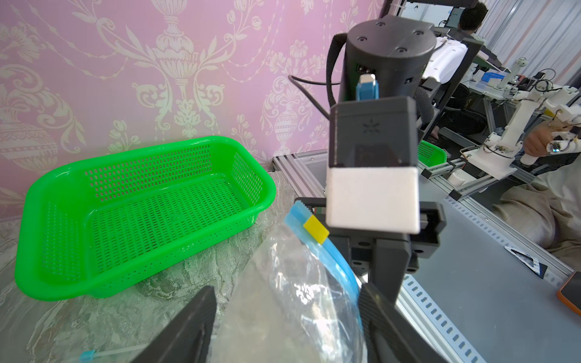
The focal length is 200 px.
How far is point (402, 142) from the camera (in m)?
0.069
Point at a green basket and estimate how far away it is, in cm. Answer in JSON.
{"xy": [122, 213], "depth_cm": 43.1}
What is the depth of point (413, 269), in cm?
16.2
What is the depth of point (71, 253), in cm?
32.8
